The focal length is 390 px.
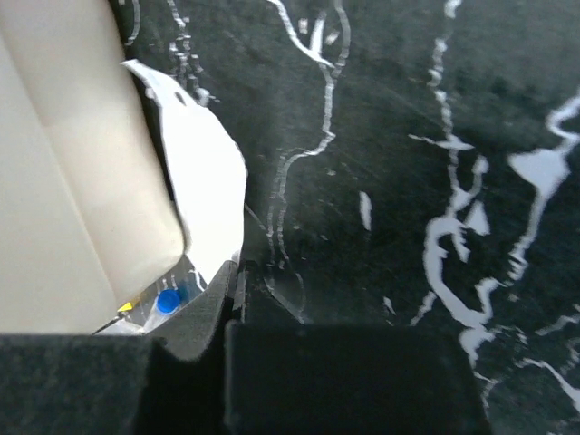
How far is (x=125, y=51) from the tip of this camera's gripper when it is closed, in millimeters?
95

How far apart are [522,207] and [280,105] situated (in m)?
0.062

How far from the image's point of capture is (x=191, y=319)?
0.085 metres

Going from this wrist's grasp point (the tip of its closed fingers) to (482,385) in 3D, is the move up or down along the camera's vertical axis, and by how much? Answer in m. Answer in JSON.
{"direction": "down", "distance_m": 0.022}

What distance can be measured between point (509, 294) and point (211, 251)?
0.389 ft

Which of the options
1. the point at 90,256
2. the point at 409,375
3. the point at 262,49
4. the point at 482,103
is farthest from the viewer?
the point at 90,256

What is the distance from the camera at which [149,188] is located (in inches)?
6.29

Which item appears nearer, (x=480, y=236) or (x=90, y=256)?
(x=480, y=236)

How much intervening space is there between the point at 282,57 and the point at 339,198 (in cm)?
3.9

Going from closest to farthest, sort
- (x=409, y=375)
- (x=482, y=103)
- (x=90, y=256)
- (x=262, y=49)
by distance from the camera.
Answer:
(x=409, y=375)
(x=482, y=103)
(x=262, y=49)
(x=90, y=256)

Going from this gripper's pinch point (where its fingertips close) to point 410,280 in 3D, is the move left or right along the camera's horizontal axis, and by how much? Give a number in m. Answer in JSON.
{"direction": "right", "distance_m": 0.050}

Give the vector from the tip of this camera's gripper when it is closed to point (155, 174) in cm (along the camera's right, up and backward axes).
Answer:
(-3.7, 3.7, -1.3)

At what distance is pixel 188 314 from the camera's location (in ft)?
0.289

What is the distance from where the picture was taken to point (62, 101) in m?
0.127

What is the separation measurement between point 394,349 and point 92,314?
142mm

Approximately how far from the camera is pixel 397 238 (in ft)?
0.322

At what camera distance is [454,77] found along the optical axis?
7.3 cm

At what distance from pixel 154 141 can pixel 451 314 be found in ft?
0.417

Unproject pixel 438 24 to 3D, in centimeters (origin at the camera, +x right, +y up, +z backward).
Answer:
(2.6, 3.4, -7.1)

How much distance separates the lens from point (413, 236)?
9.4cm

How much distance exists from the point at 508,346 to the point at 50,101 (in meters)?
0.148

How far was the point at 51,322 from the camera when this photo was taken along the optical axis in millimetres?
132

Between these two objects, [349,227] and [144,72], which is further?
[144,72]

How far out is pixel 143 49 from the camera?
0.141m

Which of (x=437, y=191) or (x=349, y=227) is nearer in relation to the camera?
(x=437, y=191)

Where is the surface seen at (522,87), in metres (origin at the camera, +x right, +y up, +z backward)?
(0.038, 0.021, -0.067)

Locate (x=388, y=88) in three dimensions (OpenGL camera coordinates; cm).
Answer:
(2.0, 2.7, -8.3)
